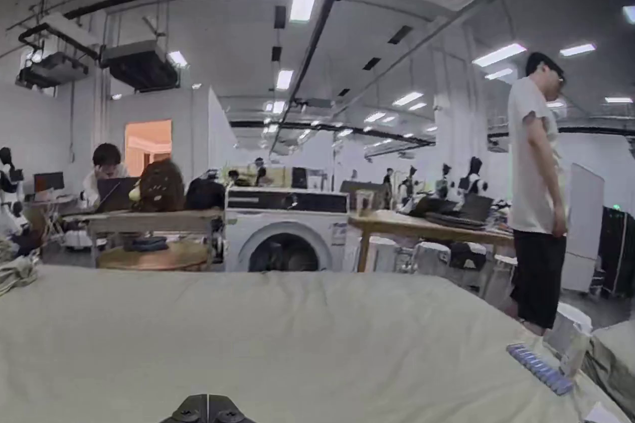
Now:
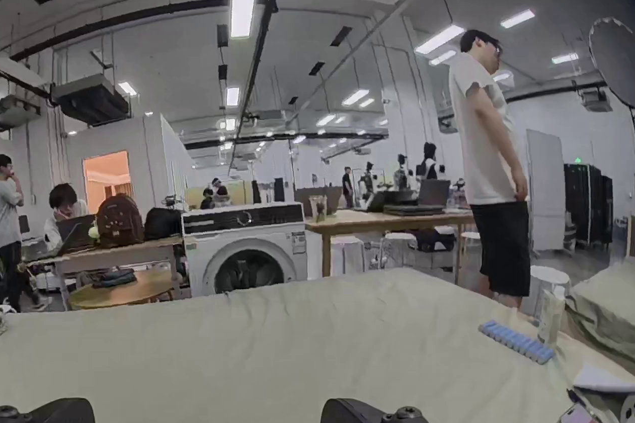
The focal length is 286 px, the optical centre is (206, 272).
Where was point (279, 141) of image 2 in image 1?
[324, 132]
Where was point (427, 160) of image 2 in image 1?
[472, 175]
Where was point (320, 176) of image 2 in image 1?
[361, 173]
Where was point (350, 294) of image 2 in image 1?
[388, 293]
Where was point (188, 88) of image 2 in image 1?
[240, 65]
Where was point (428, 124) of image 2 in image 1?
[476, 139]
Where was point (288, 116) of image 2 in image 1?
[336, 107]
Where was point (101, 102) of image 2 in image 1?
[151, 68]
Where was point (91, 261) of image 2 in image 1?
[127, 223]
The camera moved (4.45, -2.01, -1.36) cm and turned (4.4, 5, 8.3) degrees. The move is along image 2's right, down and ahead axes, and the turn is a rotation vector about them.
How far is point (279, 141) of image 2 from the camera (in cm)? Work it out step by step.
Match in image 1: (324, 132)
Lens distortion: too large to triangulate
Estimated depth ≈ 737.3 cm
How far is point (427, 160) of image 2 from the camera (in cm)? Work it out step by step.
Match in image 1: (472, 175)
Lens distortion: too large to triangulate
Estimated depth ≈ 302.5 cm
